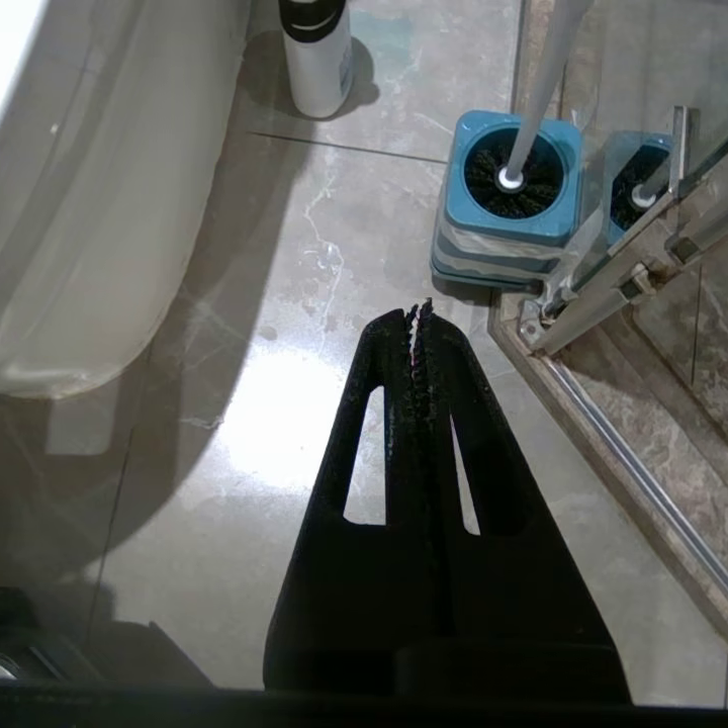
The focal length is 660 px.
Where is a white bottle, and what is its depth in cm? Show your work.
Location: (317, 52)
Edges: (288, 60), (351, 53)
Apparent span = √((351 − 288)² + (60 − 53)²) = 63 px
Actual span ≈ 6.2 cm
Depth = focal length × actual span ÷ apparent span = 660 × 6.2 ÷ 63 = 65.0 cm
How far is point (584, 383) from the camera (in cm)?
60.3
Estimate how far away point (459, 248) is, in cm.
55.8
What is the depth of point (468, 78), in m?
0.721
